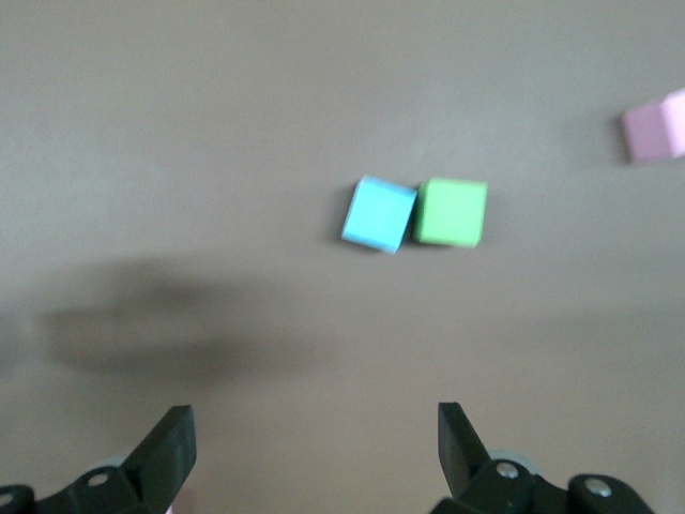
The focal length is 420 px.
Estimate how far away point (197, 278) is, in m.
0.483
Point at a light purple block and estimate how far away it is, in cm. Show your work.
Pixel: (653, 125)
Edge pixels: (652, 102), (664, 157)
Apparent size = sqrt((664 - 652)^2 + (157 - 102)^2) = 56 px
Actual size: about 6.0 cm
Distance from the camera = focal length * actual size / apparent size = 420 * 6.0 / 56 = 45.0 cm
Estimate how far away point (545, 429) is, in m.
0.516
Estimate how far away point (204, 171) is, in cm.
47.2
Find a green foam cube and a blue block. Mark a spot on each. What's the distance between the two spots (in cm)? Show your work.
Green foam cube: pixel (451, 211), depth: about 42.2 cm
Blue block: pixel (381, 206), depth: about 42.2 cm
Difference in the image plane: about 7.1 cm
Depth difference = 42.2 - 42.2 = 0.0 cm
Total distance = sqrt(difference in the image plane^2 + depth difference^2) = sqrt(7.1^2 + 0.0^2) = 7.1 cm
